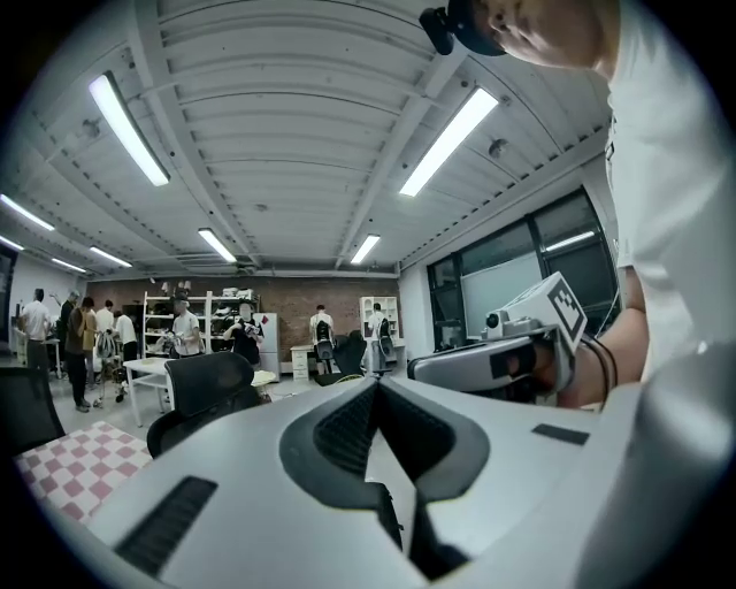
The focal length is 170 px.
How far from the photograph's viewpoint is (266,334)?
3323 millimetres

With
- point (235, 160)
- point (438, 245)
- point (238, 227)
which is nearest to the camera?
point (235, 160)

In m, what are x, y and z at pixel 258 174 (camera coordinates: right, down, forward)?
(-1.288, -1.359, 1.539)

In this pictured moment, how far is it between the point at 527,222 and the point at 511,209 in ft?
1.169

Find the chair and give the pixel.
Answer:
(207, 391)

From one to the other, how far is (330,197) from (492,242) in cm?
290.1

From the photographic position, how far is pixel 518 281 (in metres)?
2.359

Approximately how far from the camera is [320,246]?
11.945 feet

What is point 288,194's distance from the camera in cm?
197.8

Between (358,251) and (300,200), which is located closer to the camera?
(300,200)

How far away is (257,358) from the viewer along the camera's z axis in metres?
2.023

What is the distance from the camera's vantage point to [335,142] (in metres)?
1.337

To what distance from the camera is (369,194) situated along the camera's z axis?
194.1 centimetres

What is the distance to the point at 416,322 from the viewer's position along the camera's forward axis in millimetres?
4409

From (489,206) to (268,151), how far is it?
305.2 cm

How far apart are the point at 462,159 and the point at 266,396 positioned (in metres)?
3.330

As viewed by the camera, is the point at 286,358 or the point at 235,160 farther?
the point at 286,358

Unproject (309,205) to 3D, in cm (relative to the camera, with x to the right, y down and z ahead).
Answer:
(-88.6, -127.1, 226.7)
